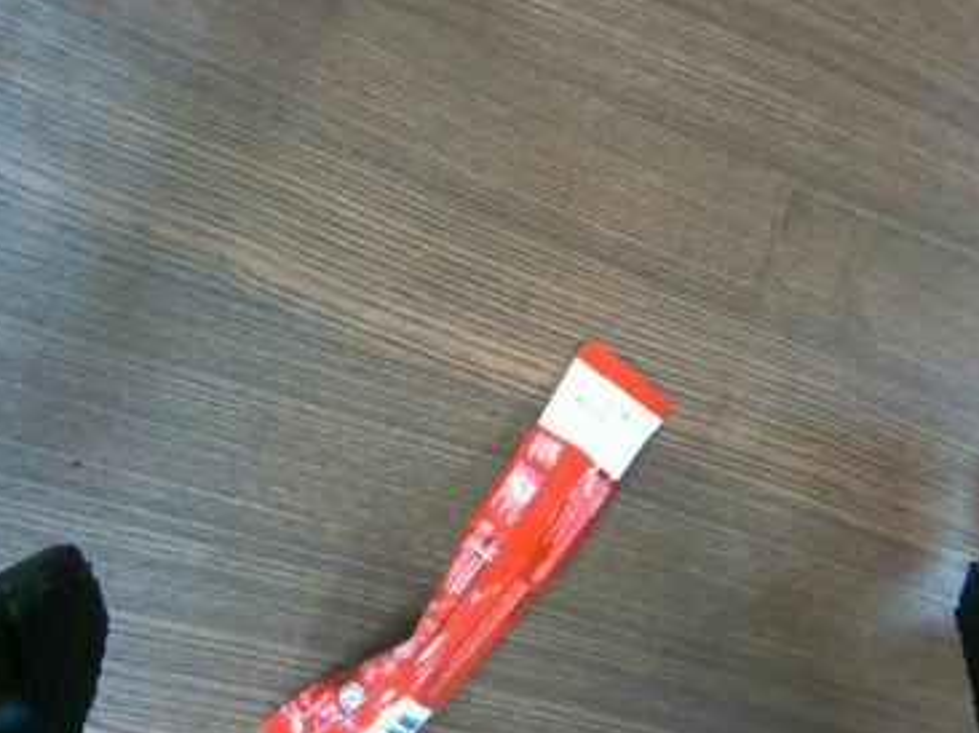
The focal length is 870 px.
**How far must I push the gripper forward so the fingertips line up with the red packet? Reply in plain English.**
Approximately 9.0 cm.

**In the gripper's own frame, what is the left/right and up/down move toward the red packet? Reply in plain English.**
Go 5.1 cm left and 14.0 cm down.

